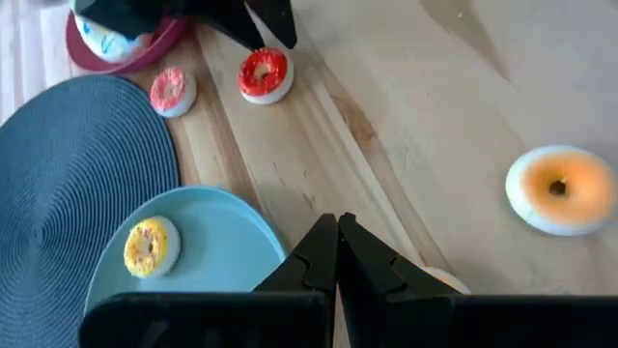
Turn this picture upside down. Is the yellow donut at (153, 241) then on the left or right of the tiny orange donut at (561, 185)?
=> right
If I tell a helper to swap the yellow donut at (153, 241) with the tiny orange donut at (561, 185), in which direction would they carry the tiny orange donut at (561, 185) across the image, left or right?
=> left
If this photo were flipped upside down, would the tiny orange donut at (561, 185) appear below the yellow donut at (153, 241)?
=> yes
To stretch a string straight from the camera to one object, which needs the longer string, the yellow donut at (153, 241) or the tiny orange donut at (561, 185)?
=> the yellow donut
